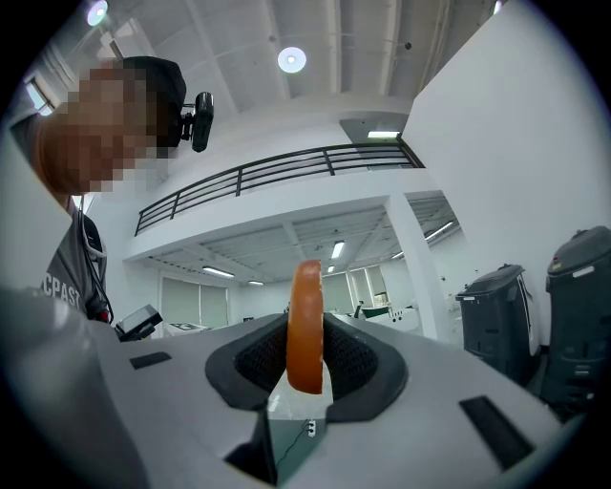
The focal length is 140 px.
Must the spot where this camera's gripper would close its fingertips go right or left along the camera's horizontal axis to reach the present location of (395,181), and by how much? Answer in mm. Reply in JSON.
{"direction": "right", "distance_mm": 1231}

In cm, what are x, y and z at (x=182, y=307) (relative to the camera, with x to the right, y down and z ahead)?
(-390.2, 198.9, 354.2)

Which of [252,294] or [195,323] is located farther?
[252,294]

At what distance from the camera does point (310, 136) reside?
2.643 meters

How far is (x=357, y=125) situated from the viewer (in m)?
4.041

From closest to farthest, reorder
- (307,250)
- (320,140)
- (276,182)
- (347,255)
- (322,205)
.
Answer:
(322,205) → (276,182) → (320,140) → (307,250) → (347,255)

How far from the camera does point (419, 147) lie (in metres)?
1.765

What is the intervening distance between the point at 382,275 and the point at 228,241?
684.0cm

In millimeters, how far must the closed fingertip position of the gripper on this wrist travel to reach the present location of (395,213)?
1947

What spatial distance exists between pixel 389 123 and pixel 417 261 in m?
5.308

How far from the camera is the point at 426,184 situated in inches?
65.51

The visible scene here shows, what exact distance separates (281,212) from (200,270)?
417.0cm

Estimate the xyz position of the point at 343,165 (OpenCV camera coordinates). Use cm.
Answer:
(60.4, -128.6, 216.2)

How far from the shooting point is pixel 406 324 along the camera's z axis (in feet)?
11.083

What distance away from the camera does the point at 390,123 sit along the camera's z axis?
3750 millimetres

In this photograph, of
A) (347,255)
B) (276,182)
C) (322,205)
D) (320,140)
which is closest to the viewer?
(322,205)

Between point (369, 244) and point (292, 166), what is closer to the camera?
point (292, 166)

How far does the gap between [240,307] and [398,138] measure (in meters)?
8.443

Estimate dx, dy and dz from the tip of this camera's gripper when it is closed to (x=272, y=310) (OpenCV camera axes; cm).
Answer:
(-157.8, 308.6, 626.2)

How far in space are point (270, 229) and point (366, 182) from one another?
1669mm

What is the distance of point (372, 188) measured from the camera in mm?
1695

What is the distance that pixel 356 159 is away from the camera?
7.007ft

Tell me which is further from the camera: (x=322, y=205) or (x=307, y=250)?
(x=307, y=250)

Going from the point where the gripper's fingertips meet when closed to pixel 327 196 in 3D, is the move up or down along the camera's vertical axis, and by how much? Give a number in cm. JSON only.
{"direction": "up", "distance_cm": 64.0}

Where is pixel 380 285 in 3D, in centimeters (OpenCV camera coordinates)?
(370.6, 204.5, 663.7)

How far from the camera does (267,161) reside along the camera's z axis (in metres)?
2.291

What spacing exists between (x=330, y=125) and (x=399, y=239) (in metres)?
2.960
